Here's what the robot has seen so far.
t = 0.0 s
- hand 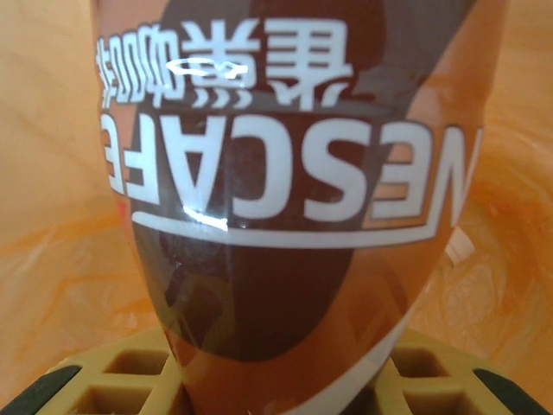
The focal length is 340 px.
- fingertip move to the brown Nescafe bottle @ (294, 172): right: 2 millimetres; up: 56 millimetres; back: 26 millimetres
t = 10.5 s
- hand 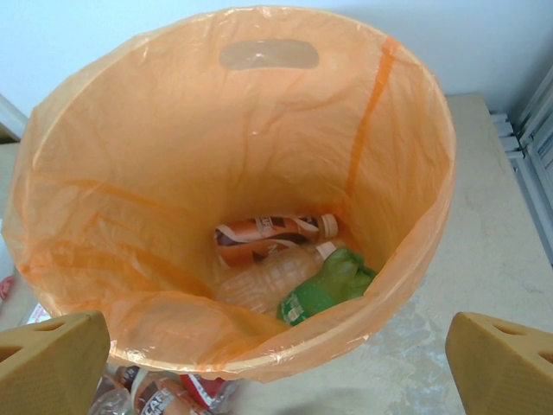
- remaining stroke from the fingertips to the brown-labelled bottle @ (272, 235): 305 millimetres
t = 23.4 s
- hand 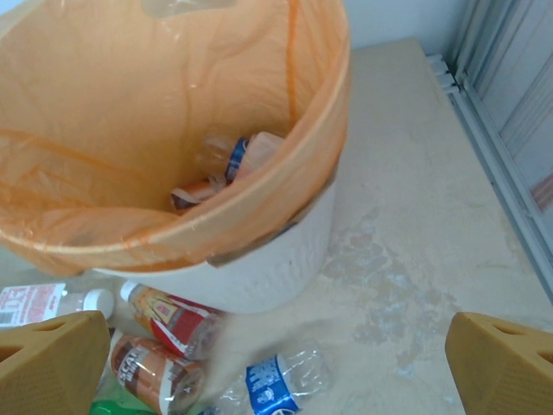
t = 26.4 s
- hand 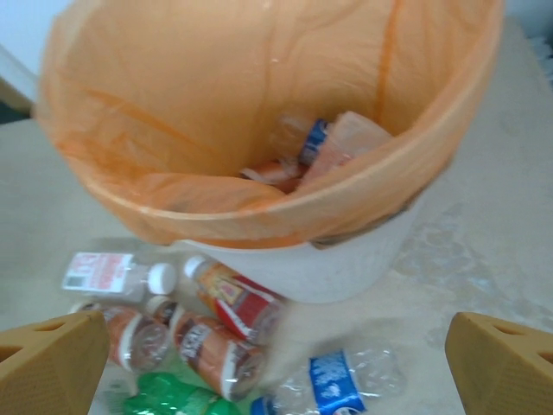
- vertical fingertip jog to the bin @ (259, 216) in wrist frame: up: 6 millimetres
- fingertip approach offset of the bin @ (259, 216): 53 millimetres
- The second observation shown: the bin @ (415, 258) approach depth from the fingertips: 56 millimetres
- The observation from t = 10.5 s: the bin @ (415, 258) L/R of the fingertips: right
